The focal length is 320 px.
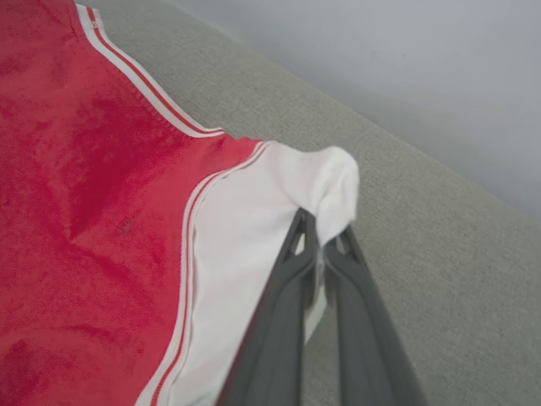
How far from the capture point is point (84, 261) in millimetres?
204

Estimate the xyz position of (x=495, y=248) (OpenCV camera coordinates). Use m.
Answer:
(0.191, 0.040, 0.241)

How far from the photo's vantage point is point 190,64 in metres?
0.320

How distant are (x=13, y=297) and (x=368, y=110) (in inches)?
18.65

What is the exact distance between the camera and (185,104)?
0.290 m

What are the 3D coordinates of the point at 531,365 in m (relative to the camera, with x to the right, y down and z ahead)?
(0.189, 0.120, 0.200)

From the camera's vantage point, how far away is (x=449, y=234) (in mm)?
245

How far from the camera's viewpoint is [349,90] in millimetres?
487

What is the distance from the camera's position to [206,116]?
286 millimetres

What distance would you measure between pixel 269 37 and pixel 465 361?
20.14 inches

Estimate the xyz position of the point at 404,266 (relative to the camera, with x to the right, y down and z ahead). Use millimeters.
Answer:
(103, 49, 229)

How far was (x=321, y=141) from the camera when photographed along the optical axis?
0.281 metres

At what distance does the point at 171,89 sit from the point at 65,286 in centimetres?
18.5

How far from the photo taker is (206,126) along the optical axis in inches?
11.04

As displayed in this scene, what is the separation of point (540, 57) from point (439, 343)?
31.6 cm

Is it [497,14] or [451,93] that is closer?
[497,14]

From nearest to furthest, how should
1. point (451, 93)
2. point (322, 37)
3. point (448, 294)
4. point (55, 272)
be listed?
point (55, 272)
point (448, 294)
point (451, 93)
point (322, 37)

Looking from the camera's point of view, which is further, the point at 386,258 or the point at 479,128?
the point at 479,128

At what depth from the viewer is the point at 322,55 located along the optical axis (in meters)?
0.471

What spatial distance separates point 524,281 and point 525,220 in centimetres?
6.5

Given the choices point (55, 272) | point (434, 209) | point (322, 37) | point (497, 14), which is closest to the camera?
point (55, 272)

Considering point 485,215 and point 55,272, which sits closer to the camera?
point 55,272

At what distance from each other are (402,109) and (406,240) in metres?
0.288
